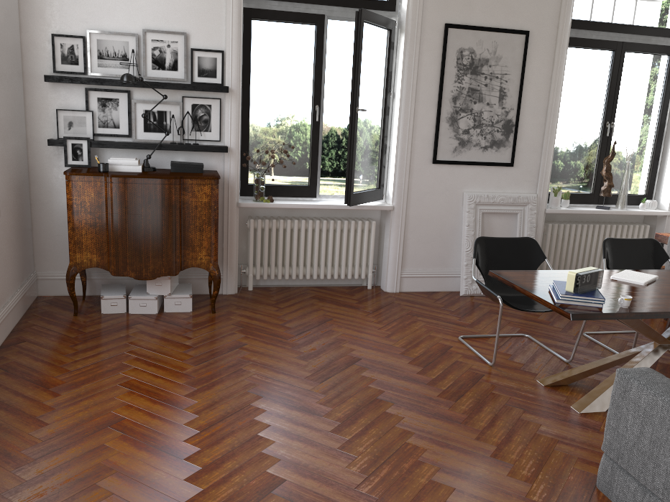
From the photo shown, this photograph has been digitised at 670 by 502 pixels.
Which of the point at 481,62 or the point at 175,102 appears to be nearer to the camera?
the point at 175,102

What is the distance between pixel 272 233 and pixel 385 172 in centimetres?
134

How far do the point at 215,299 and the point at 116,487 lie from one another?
270 cm

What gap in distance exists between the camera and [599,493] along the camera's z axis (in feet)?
10.3

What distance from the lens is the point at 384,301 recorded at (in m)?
6.27

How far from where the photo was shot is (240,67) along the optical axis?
582cm

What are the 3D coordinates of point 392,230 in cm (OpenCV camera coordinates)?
(59, -21, 647)

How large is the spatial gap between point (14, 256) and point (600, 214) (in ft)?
19.5

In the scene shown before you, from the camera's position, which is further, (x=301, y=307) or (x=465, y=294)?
(x=465, y=294)

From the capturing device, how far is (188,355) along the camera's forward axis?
4.63 meters

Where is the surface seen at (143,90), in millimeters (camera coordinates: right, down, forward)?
(-1691, -1413, 5660)

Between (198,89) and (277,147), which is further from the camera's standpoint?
(277,147)

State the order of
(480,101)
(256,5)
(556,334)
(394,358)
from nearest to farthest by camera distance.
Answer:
(394,358)
(556,334)
(256,5)
(480,101)

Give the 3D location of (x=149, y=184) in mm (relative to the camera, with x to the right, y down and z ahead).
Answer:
(-1504, -540, 5168)

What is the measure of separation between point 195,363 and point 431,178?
3.18 m

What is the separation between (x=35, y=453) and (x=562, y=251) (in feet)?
18.9

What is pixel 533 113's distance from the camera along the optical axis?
6564mm

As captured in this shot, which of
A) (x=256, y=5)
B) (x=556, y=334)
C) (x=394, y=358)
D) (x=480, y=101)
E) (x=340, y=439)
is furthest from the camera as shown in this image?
(x=480, y=101)

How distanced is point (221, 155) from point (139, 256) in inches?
50.4

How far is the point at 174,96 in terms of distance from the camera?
5.73m

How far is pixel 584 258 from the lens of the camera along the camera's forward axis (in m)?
7.23

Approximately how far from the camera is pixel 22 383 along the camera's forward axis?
13.1ft

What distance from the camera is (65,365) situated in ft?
14.2
